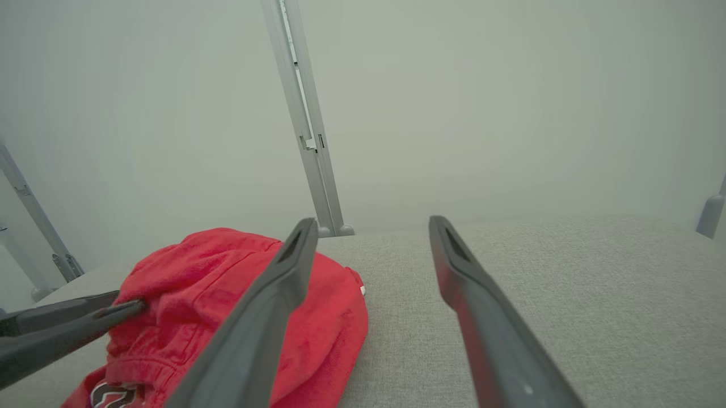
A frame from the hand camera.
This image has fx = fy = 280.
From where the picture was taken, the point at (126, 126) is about 77 cm away.
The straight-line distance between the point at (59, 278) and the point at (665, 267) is 168 cm.
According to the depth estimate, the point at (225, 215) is 83 cm from the camera.
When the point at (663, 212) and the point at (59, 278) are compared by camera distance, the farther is the point at (59, 278).
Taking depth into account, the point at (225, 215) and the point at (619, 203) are 105 cm apart.
